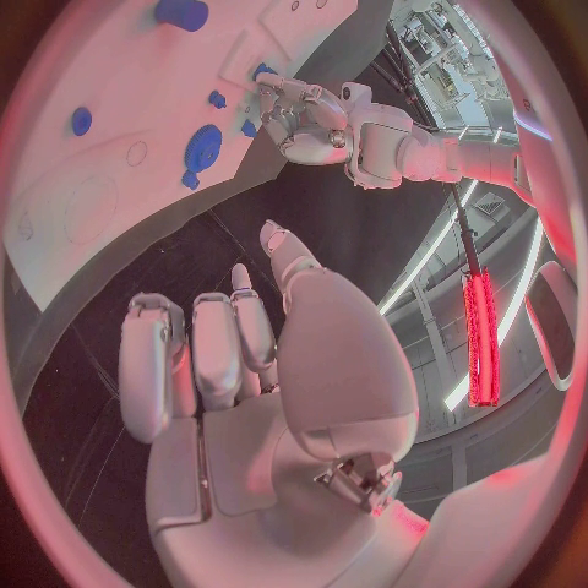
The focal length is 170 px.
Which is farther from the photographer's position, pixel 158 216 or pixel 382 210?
pixel 382 210

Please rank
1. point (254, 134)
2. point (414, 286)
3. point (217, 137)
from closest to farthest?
1. point (217, 137)
2. point (254, 134)
3. point (414, 286)

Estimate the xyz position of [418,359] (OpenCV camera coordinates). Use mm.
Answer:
(2235, 918, 2266)

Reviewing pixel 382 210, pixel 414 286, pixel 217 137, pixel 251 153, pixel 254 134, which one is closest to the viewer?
pixel 217 137

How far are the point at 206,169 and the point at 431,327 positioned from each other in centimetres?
280.9

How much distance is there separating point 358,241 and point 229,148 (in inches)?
40.95

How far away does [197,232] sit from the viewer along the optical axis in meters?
0.679

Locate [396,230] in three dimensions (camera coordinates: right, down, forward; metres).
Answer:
(0.807, -0.378, 1.063)

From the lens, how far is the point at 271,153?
1.462ft

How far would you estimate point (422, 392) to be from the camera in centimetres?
202.2

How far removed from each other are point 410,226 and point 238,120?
1353mm

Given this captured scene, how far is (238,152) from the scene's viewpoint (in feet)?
0.946

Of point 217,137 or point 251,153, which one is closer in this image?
point 217,137

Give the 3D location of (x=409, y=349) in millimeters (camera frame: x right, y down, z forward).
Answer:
(2151, 806, 2432)

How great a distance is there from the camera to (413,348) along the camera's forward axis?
237.4 cm

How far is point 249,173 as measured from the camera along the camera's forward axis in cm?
42.7

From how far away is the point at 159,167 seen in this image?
5.57 inches

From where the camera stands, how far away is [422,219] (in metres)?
1.039

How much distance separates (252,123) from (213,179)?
0.119 meters

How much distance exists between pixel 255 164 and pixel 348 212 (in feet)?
2.529

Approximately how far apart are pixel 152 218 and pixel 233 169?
210mm

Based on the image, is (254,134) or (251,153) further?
(251,153)

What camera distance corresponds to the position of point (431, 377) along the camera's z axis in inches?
77.43
